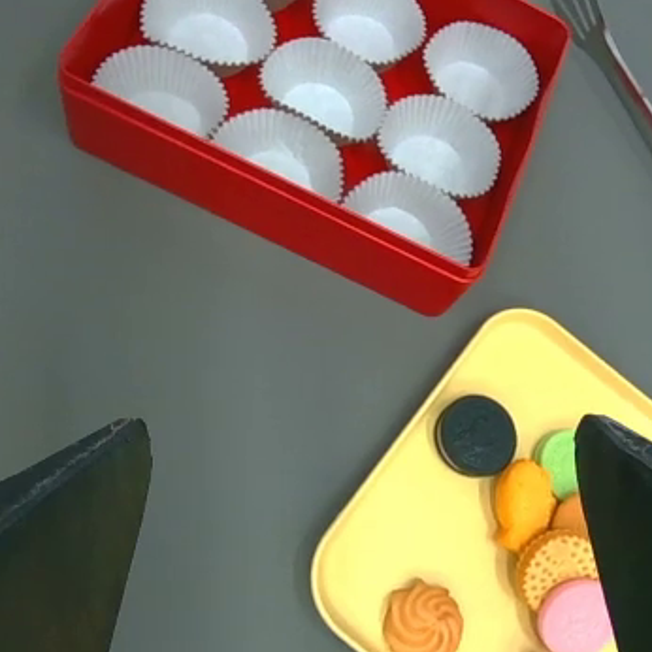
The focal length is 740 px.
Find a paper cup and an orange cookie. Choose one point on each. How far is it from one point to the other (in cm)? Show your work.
Paper cup: pixel (432, 140), depth ≈ 46.4 cm
Orange cookie: pixel (558, 556), depth ≈ 38.6 cm
Difference across the image ≈ 24.7 cm
Depth difference = 46.4 − 38.6 = 7.8 cm
Total distance = √(difference across the image² + depth difference²) = √(24.7² + 7.8²) = 25.9 cm
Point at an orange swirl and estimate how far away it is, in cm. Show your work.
Position in the image: (424, 622)
Opposite edges: (387, 615), (460, 632)
Size in the image = √((460 − 387)² + (632 − 615)²) = 75 px
Physical size ≈ 3.9 cm
Depth = focal length × physical size / size in the image = 740 × 3.9 / 75 = 38.5 cm
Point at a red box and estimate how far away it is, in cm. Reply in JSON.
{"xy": [185, 164], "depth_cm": 39.4}
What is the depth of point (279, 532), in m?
0.381
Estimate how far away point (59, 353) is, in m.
0.383
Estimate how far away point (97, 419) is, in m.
0.377
